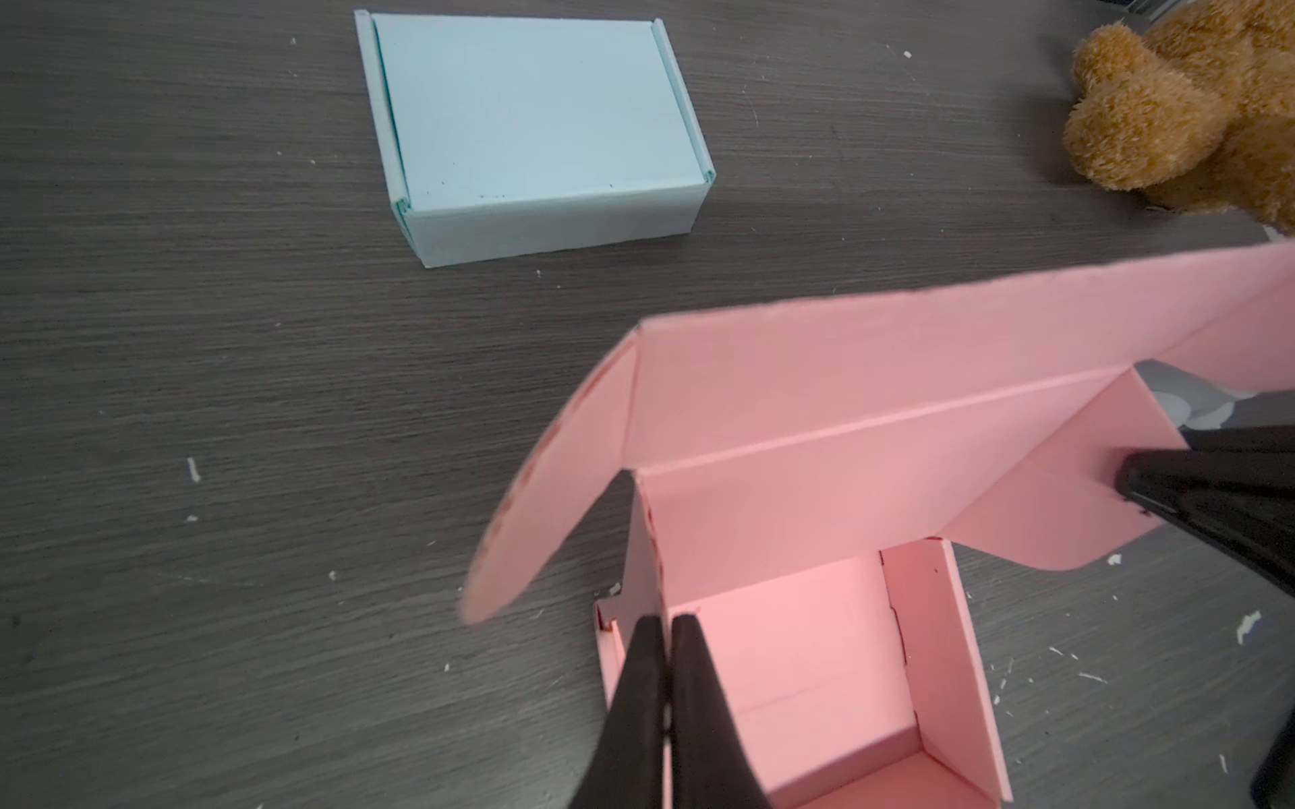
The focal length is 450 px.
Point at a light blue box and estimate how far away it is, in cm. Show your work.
Position in the image: (541, 144)
Endpoints: (379, 141), (689, 99)
Size in pixels = sqrt((689 - 379)^2 + (141 - 99)^2) = 313 px
True size ≈ 15.3 cm
Distance from the camera = focal length * true size / size in pixels = 450 * 15.3 / 313 = 22.0 cm
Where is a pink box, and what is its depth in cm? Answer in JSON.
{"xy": [829, 431], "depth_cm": 10.3}
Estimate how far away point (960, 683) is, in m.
0.20
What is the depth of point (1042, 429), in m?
0.14
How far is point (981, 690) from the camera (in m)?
0.20
